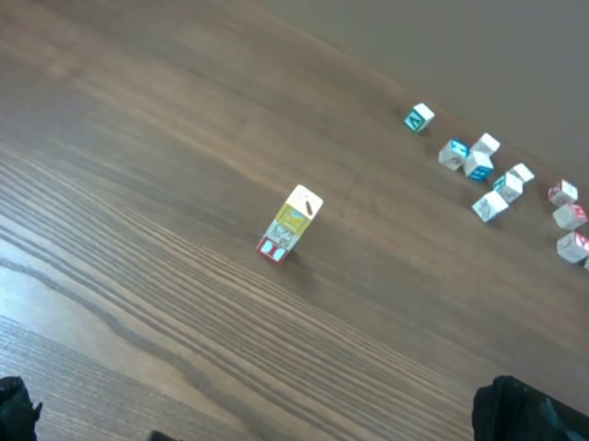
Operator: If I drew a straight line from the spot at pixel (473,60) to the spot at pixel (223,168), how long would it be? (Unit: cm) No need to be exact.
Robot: 48 cm
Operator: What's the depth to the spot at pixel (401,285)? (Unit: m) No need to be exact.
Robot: 0.56 m
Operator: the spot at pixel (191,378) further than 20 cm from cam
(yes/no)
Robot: Yes
